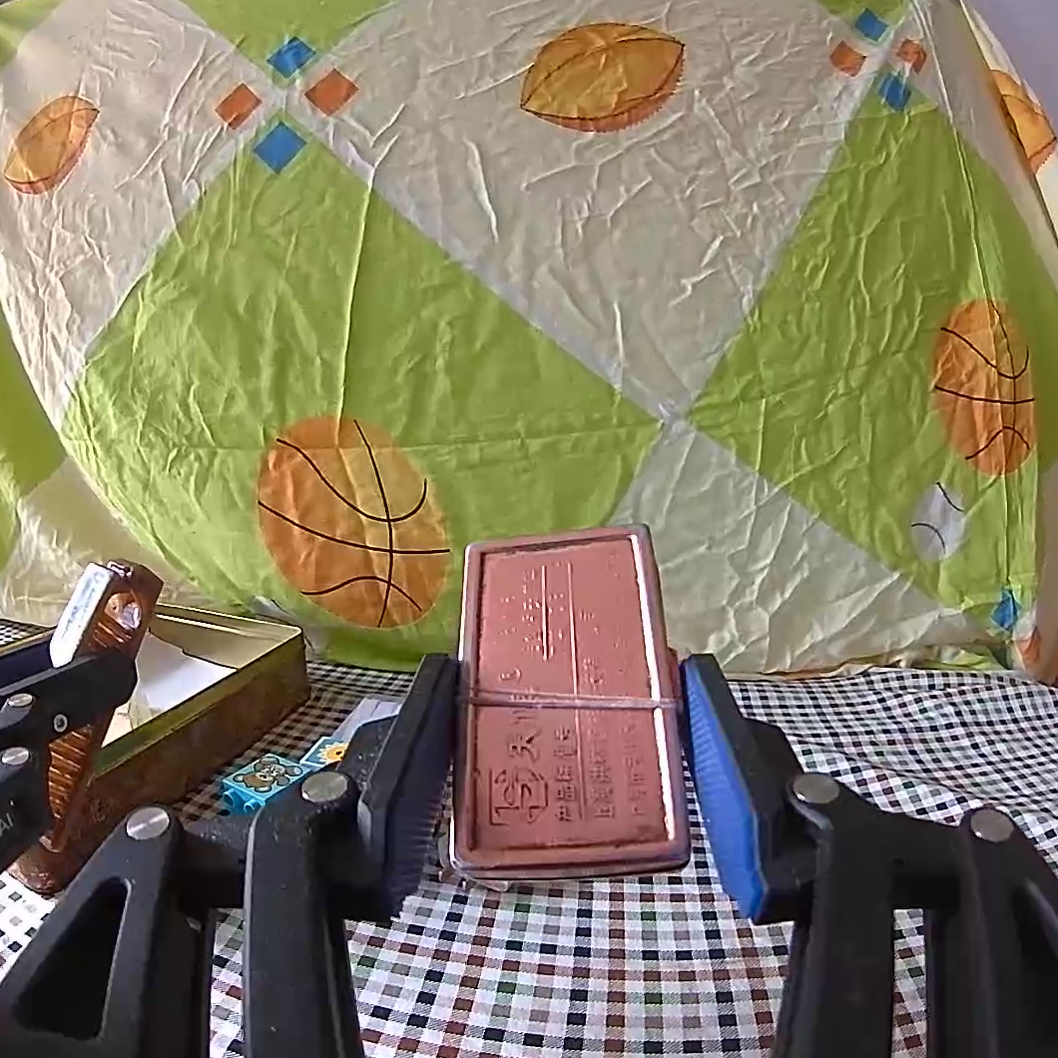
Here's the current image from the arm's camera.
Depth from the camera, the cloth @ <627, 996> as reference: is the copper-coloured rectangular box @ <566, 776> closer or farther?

closer

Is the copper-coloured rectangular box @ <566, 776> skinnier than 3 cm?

no

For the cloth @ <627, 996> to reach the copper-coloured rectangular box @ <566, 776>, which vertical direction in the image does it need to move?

up

